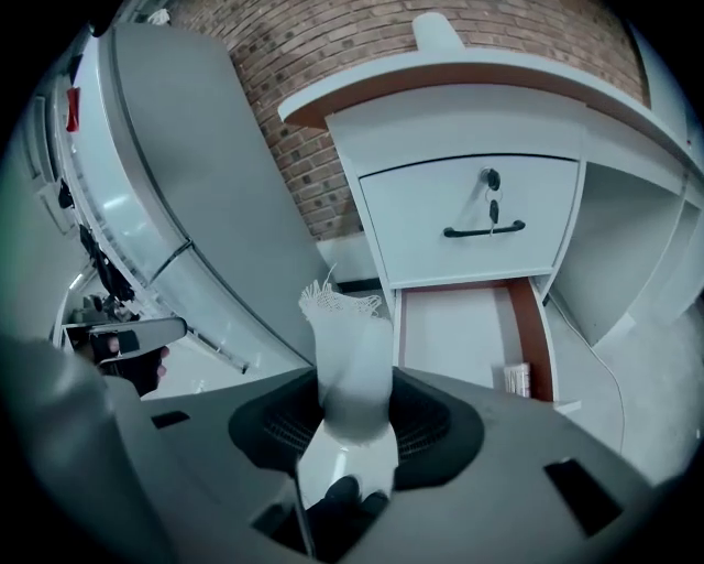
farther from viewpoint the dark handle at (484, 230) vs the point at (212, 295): The point at (212, 295).
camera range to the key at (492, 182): 0.147 meters.
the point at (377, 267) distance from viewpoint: 0.278 meters.
